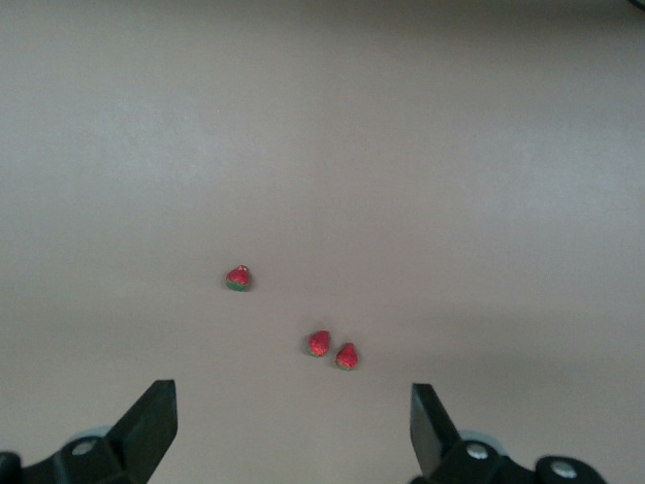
How much distance separates the camera from the spot at pixel (183, 276)? I need it in millimeters. Use a full sentence.
The photo places the spot at pixel (183, 276) at a depth of 597 mm.

From the camera, how far is the spot at pixel (61, 199)? I need it in millimeters. Use a full sentence.
Along the camera's viewing axis, the spot at pixel (61, 199) is 587 mm out.

Report the depth value at the spot at pixel (578, 404). I need it in millimeters. Use a full sentence.
Looking through the camera, the spot at pixel (578, 404) is about 607 mm away.

Estimate how far from the lens the spot at pixel (66, 240) is. I need it in millimeters. Use a full sentence.
The range from the camera to the spot at pixel (66, 240) is 592 mm.

How far does the spot at pixel (568, 317) lie from the point of view of this shot? I need it in millimeters. Use a full sentence.
The spot at pixel (568, 317) is at a depth of 595 mm.

Checking: how far is the spot at pixel (8, 61) from my camera right now? I need it in millimeters. Use a full sentence.
Seen from the camera, the spot at pixel (8, 61) lies at a depth of 569 mm.

How far from the camera would you say the spot at pixel (183, 213) is? I need it in millimeters. Use a full sentence.
The range from the camera to the spot at pixel (183, 213) is 588 mm.

